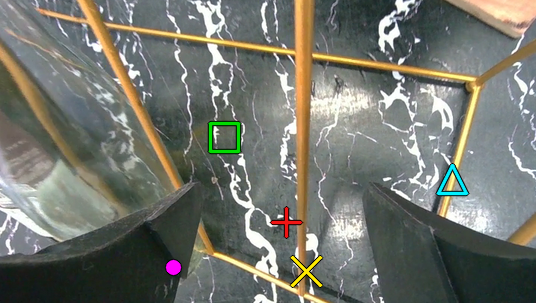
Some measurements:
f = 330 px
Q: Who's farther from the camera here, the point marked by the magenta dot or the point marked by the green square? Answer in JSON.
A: {"estimate": "point marked by the green square"}
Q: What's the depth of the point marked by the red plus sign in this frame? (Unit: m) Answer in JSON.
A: {"estimate_m": 0.281}
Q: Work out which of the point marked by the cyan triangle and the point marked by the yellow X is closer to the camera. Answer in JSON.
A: {"estimate": "point marked by the cyan triangle"}
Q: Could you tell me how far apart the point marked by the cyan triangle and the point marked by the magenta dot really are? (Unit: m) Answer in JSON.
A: {"estimate_m": 0.200}
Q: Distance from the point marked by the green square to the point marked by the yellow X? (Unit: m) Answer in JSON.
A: {"estimate_m": 0.138}
